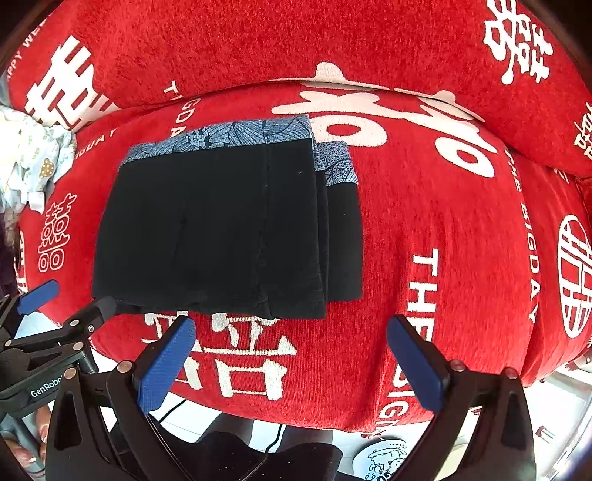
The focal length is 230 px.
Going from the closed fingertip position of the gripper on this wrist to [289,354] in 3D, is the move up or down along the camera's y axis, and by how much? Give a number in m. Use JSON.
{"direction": "down", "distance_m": 0.076}

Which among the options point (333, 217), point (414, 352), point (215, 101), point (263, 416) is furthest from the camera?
point (215, 101)

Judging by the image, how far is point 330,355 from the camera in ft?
0.75

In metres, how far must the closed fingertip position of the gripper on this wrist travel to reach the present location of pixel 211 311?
0.09

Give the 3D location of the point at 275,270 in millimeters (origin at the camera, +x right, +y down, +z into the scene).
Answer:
(-14, 14, 182)

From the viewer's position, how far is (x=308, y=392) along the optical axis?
0.756ft

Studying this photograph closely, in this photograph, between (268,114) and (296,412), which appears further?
(268,114)

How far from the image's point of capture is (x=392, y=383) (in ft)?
0.71

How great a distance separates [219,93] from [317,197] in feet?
1.01

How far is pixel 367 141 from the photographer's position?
0.27m

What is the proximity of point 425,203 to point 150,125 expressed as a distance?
1.597ft

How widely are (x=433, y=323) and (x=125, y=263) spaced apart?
1.126ft

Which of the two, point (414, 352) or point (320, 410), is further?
point (320, 410)

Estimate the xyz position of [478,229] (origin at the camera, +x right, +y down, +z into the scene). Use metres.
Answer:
(0.249, -0.031, 0.230)

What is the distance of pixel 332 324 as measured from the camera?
9.08 inches

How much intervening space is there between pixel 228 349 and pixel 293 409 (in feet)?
0.36

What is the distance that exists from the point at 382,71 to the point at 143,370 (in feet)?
1.33

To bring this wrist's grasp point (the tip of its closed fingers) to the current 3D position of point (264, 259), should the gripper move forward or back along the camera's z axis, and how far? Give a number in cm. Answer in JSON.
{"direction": "forward", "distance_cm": 5.6}

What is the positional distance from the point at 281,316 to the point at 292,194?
0.341 ft

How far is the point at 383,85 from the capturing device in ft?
0.87

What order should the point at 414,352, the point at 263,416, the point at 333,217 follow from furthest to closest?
the point at 263,416 > the point at 333,217 > the point at 414,352

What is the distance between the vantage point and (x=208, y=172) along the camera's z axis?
0.21 metres

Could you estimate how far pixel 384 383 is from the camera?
216 millimetres

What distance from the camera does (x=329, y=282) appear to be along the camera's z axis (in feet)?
0.62

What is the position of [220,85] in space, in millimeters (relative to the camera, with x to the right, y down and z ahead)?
(-119, -275, 287)

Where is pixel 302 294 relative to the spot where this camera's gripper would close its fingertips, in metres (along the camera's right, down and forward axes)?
(0.006, -0.004, 0.046)

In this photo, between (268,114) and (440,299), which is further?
(268,114)
